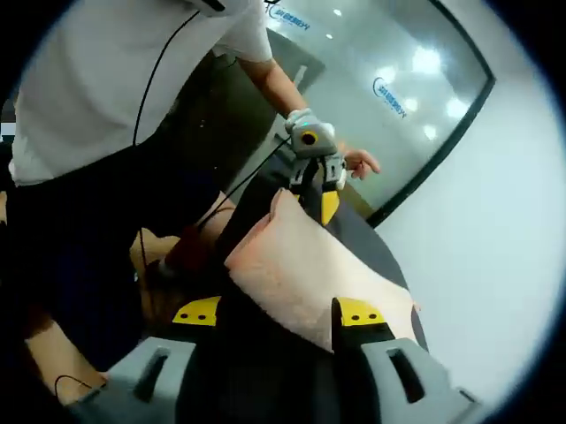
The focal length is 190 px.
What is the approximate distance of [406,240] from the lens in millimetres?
737

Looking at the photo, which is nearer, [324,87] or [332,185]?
[332,185]

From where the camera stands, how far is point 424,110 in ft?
2.194

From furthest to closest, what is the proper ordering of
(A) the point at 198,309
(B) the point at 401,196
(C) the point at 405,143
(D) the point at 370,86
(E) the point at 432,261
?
(B) the point at 401,196 > (C) the point at 405,143 > (D) the point at 370,86 > (E) the point at 432,261 > (A) the point at 198,309

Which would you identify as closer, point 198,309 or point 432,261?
point 198,309

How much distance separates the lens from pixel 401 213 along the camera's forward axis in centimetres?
86.8

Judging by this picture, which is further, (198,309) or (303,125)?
(303,125)

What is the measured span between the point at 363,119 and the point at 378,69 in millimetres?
302

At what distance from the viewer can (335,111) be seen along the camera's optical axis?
0.790 m

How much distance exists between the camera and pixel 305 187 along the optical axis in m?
0.319

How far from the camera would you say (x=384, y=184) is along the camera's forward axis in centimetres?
92.8

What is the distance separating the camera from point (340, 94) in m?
0.740

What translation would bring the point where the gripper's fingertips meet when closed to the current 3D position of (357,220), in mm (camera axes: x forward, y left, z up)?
(512, -263, 25)

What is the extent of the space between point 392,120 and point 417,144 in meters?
0.206

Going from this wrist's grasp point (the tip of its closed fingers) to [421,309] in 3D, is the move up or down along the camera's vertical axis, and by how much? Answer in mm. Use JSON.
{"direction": "down", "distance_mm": 298}

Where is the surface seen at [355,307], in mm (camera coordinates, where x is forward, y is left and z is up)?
(83, -39, -50)

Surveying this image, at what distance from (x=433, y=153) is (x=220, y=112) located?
3.769 feet

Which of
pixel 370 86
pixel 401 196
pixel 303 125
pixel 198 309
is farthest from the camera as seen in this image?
pixel 401 196

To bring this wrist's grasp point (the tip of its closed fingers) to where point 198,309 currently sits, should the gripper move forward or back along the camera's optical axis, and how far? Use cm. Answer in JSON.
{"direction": "back", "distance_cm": 4.9}

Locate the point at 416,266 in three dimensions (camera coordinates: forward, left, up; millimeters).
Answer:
(604, -560, -226)

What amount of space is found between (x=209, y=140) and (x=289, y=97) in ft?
1.743

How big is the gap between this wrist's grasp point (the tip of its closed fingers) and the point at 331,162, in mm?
227

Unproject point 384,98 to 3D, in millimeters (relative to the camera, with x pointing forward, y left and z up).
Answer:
(698, -506, 563)

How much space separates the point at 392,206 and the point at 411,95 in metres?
0.639

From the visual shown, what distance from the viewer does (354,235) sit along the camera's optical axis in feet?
1.552

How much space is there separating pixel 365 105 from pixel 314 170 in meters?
0.699

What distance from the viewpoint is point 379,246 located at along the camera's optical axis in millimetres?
632
